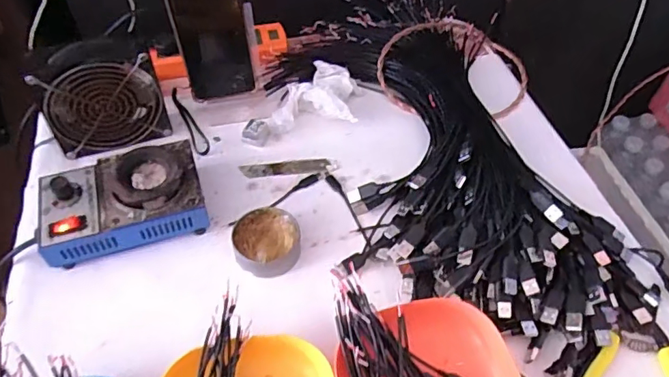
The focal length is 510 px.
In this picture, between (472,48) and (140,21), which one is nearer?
(140,21)

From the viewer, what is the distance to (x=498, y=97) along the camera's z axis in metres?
0.646

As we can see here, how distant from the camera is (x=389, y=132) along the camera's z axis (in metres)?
0.610

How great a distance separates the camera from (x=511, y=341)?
0.446m

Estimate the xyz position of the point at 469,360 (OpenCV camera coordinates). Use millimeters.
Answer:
(111, 142, 425)

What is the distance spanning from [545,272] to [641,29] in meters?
0.598

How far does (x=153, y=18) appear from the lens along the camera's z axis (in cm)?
64.9

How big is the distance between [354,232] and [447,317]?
126 mm

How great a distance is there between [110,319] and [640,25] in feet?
2.859

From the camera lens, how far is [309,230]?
1.727ft

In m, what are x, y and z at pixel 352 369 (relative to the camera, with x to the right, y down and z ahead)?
(0.014, 0.143, 0.406)

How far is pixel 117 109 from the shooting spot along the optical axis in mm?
554

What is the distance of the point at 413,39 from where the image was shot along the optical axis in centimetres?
66.0

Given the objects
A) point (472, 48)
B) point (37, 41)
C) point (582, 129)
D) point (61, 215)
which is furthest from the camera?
point (582, 129)

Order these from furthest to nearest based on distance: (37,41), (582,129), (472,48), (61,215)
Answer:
(582,129), (472,48), (37,41), (61,215)

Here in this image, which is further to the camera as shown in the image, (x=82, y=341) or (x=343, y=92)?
(x=343, y=92)

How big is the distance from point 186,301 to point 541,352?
315 millimetres

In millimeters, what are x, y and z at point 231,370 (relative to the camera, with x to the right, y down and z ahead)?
(-81, 143, 405)

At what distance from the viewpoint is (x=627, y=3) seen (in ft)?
2.607

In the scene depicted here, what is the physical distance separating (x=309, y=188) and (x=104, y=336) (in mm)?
242

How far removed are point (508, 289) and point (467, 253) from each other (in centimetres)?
4.6

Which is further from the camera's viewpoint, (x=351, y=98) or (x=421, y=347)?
(x=351, y=98)

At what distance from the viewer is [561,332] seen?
1.422 feet
